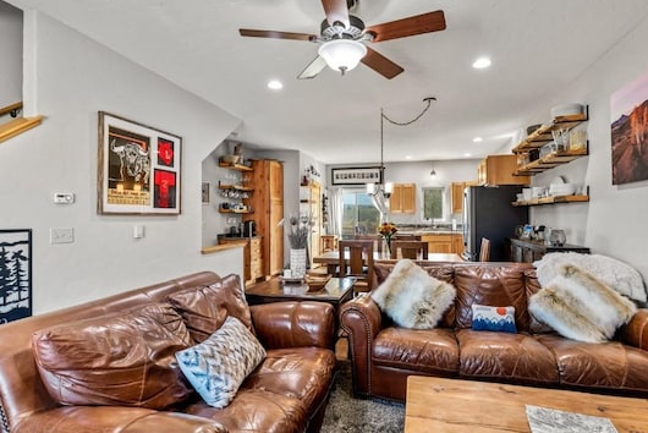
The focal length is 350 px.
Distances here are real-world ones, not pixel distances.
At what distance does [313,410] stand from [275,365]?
35cm

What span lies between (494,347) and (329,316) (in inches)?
41.0

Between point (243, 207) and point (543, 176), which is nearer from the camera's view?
point (543, 176)

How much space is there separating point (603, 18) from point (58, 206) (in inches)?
159

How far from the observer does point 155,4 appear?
2.25 metres

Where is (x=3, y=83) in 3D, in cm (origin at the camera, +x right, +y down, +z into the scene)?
(-234, -97, 266)

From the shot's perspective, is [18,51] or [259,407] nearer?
[259,407]

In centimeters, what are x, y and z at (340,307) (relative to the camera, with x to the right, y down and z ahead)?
(13, 67, 256)

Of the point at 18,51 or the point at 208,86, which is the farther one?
the point at 208,86

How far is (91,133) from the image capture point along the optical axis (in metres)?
2.80

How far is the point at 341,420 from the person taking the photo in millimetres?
2134

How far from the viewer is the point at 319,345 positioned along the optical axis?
220 centimetres

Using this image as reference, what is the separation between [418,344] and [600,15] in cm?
253

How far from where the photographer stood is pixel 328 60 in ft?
6.96

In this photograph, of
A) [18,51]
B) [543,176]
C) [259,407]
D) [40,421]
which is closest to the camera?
[40,421]

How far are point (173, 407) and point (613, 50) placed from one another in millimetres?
3821

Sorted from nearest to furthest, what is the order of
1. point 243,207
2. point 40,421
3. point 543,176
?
point 40,421 < point 543,176 < point 243,207

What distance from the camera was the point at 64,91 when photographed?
2.60 meters

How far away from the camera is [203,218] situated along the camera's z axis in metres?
5.68

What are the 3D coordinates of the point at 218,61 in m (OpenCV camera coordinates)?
(-0.91, -1.34, 3.05)

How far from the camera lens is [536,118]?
14.0 ft

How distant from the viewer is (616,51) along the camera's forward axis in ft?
8.54

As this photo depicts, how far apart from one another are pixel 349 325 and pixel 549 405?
122 centimetres
